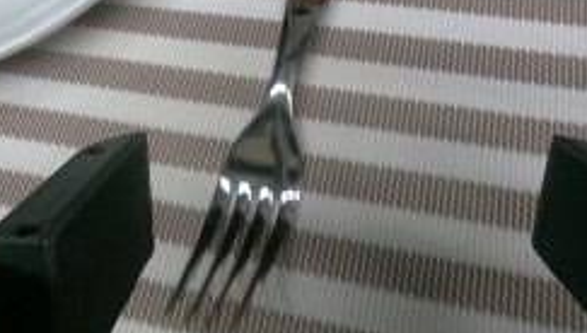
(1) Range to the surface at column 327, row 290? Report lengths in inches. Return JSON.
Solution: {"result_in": 5.6}
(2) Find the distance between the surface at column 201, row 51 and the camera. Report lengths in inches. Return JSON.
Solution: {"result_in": 6.8}
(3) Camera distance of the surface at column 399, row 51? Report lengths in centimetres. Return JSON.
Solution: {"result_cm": 16.4}
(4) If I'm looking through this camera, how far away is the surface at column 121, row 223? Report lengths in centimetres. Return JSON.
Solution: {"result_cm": 8.5}
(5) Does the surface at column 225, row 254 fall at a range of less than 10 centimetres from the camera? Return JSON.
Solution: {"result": false}
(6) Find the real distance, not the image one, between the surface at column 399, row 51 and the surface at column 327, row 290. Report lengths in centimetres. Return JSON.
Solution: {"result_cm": 7.6}
